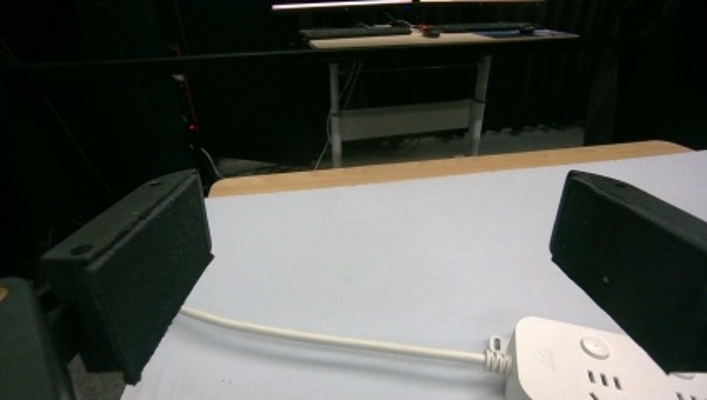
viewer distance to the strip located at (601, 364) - 21 cm.
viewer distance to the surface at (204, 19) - 179 cm.
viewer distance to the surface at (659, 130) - 126 cm.
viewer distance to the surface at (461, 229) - 40 cm.
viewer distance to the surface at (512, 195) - 46 cm.
